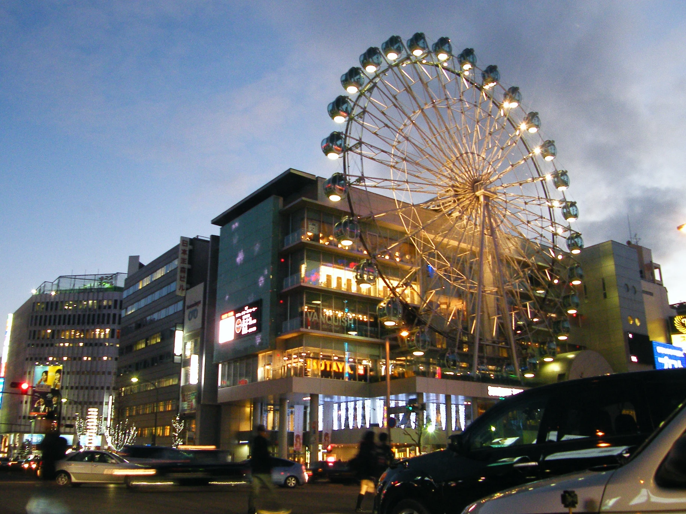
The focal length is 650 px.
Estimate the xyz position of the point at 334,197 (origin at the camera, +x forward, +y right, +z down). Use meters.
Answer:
(32.22, -0.43, -2.95)

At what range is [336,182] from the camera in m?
32.2

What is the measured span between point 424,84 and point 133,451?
21.6m

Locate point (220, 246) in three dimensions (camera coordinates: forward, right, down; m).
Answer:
(63.82, -12.10, -1.03)

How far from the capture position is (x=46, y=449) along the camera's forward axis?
32.3ft

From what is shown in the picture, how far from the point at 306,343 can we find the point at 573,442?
46335 mm

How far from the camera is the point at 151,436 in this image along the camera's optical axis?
7627cm

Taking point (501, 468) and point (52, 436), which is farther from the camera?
point (52, 436)

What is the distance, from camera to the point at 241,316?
57.3 meters

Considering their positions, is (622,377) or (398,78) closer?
(622,377)

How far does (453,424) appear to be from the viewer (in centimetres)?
5176

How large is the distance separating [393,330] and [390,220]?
1003 centimetres

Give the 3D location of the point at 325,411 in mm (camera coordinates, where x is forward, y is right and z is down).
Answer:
(54722, -1506, 13035)

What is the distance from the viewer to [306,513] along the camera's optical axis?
14.1 meters

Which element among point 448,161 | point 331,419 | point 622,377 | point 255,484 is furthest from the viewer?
point 331,419

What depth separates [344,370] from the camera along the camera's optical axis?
5322 centimetres

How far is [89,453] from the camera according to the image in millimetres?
26034

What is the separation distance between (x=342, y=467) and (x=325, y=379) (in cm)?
1425

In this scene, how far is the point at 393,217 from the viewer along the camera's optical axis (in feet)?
192

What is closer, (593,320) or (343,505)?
(343,505)

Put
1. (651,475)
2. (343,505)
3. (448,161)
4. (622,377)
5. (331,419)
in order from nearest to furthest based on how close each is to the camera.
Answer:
(651,475), (622,377), (343,505), (448,161), (331,419)

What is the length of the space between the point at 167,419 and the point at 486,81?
181ft

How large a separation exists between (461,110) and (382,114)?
387cm
